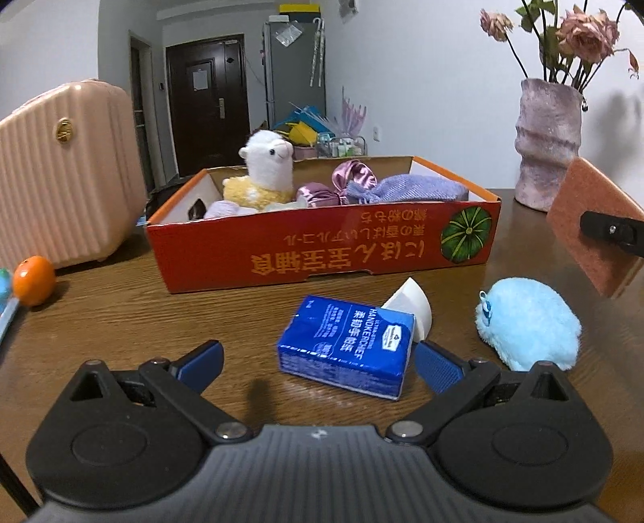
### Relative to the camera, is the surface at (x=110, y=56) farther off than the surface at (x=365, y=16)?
yes

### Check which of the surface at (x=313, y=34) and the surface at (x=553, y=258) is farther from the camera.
The surface at (x=313, y=34) is farther.

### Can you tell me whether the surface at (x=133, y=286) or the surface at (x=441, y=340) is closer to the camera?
It's the surface at (x=441, y=340).

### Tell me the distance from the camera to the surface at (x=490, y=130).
Depth: 78.4 cm.

